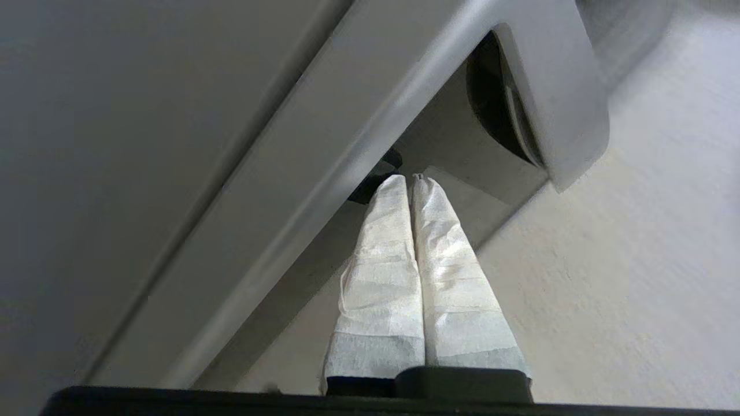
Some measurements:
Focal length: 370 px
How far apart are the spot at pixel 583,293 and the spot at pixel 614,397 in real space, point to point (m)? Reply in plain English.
Best guess: 0.078 meters.
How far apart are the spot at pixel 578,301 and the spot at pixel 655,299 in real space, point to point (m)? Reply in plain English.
Best guess: 0.048 meters.
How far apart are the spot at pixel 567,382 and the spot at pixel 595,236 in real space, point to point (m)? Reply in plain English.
Best guess: 0.115 meters.
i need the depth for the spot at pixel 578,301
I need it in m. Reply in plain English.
Somewhere near 0.285 meters.
